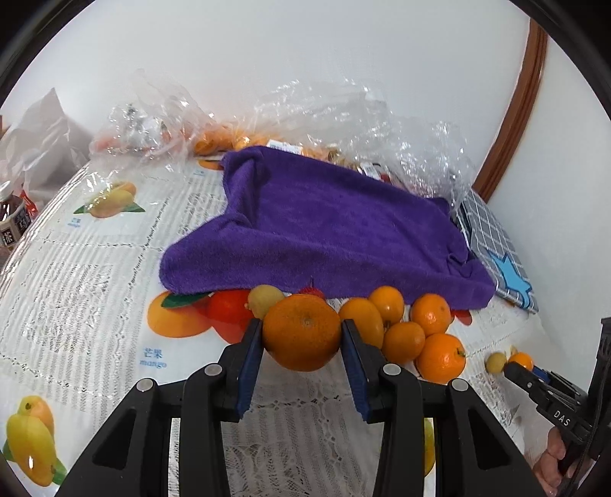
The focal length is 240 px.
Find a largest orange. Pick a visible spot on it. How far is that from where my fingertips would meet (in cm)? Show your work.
Where the fingertips would meet: pixel (301, 326), depth ≈ 13.1 cm
Largest orange: pixel (302, 328), depth ≈ 10.6 cm
Ahead = object depth − fingertip depth = 10.6 − 13.1 = -2.5 cm
Right of the fingertips ≈ 0.0 cm
Down from the fingertips ≈ -0.6 cm
Straight-line distance = √(ahead² + right² + down²) = √((-2.5)² + 0.0² + (-0.6)²) = 2.6 cm
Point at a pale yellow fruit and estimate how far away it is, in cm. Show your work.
Position in the image: (264, 296)
Edges: (251, 310), (274, 287)
Apparent span = √((274 − 251)² + (310 − 287)²) = 33 px
Physical span ≈ 2.2 cm
Depth = focal length × physical span ÷ apparent span = 240 × 2.2 ÷ 33 = 16.0 cm
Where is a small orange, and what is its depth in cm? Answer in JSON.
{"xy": [429, 311], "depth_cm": 17.6}
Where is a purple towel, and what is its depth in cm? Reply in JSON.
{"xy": [298, 220], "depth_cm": 24.7}
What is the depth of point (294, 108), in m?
0.349
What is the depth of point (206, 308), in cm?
14.4
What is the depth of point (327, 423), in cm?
11.6
